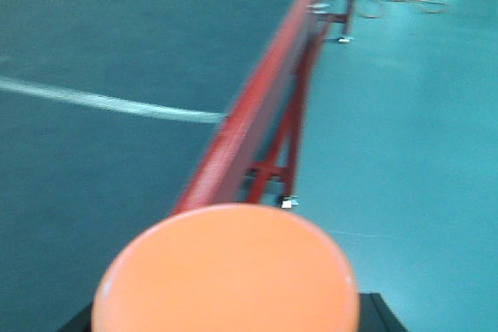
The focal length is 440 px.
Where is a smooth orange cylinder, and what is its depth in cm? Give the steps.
Location: (224, 306)
Edges: (93, 317), (358, 317)
Size in pixels = 358 − 93 = 265 px
Physical size ≈ 4.9 cm
Depth = focal length × physical size / size in pixels = 440 × 4.9 / 265 = 8.1 cm
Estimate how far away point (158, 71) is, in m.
0.736
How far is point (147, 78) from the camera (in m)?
0.720
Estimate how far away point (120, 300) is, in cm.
8.7
